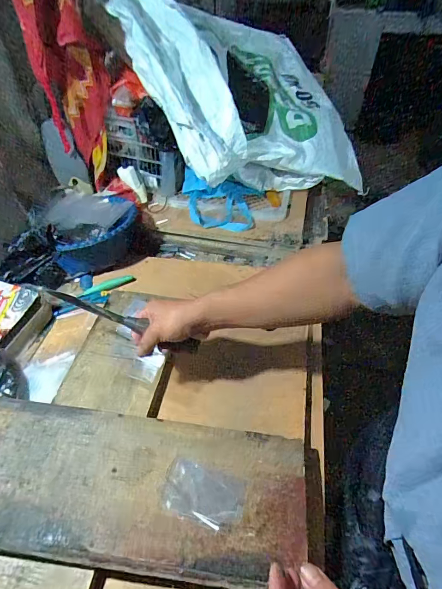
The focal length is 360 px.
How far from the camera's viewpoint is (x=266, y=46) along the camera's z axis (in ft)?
3.287

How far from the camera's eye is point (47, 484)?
471mm

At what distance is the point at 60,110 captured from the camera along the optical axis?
79.2 cm

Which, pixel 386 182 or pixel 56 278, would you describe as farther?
pixel 386 182

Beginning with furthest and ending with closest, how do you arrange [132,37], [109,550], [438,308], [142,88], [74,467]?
[142,88] > [132,37] > [74,467] > [109,550] > [438,308]

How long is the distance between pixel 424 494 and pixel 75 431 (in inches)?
17.34

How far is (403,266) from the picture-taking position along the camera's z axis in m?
0.334

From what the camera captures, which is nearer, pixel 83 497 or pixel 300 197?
pixel 83 497

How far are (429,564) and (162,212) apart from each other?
84.0cm

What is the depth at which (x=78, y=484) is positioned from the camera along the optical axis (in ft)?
1.551

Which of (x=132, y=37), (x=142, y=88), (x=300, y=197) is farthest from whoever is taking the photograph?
(x=300, y=197)

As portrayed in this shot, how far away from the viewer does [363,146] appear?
950 millimetres

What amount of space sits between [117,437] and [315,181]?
2.590 feet

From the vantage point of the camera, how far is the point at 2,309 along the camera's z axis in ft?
2.260

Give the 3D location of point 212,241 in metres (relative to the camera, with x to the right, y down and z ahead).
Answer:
(-0.021, -0.131, 0.889)

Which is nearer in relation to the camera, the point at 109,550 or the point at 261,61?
the point at 109,550

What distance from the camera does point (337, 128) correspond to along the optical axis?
98.9 centimetres

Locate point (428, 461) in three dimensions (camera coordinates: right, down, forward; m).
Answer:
(0.163, 0.131, 0.283)

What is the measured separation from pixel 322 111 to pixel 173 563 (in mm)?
1060

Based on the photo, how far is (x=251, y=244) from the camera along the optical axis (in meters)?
0.869

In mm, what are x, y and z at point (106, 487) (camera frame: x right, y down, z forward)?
(-151, 254, 472)

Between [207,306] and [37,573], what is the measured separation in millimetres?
385

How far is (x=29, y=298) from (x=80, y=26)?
545mm
